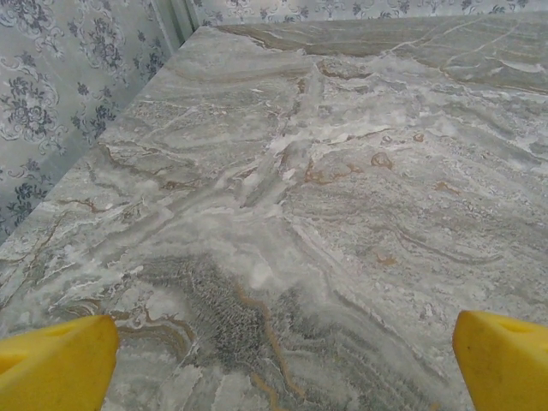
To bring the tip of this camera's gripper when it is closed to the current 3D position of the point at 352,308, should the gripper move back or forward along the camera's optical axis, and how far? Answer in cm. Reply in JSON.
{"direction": "forward", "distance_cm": 6.6}

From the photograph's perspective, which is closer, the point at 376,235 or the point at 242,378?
the point at 242,378

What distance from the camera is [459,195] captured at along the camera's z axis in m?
0.192

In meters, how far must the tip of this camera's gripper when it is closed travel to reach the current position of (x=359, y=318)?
0.075

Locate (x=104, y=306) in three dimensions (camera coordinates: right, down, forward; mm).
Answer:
(-94, 54, 180)

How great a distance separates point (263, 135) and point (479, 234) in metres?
0.157

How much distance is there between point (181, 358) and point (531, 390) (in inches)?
5.33

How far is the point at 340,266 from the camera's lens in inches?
6.86

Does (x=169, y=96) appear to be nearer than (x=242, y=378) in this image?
No

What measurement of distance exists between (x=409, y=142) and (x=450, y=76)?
0.091m

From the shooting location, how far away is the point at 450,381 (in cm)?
13.4

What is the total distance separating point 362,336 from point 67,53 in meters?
0.349

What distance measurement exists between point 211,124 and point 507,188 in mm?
212

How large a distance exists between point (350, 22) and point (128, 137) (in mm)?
261

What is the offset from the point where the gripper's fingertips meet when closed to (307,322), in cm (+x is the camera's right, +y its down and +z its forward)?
(1.3, 2.0, 6.5)

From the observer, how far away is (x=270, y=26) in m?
0.385

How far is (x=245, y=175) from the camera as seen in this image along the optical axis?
0.230 m

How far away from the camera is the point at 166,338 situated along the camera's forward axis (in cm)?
16.3

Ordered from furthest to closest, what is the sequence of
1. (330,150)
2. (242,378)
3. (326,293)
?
(330,150)
(326,293)
(242,378)

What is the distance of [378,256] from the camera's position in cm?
17.5

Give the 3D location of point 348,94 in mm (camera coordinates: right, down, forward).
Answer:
(58, -91, 274)

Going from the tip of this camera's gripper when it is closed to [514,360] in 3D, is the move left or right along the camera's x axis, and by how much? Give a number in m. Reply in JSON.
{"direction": "right", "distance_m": 0.048}

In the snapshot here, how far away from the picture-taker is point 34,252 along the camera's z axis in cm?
21.3

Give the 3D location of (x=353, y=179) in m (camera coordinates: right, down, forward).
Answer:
(0.047, -0.017, 0.212)

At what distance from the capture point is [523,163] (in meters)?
0.201

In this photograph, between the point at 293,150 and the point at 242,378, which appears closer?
the point at 242,378

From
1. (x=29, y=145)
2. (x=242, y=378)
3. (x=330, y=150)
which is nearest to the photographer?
(x=242, y=378)
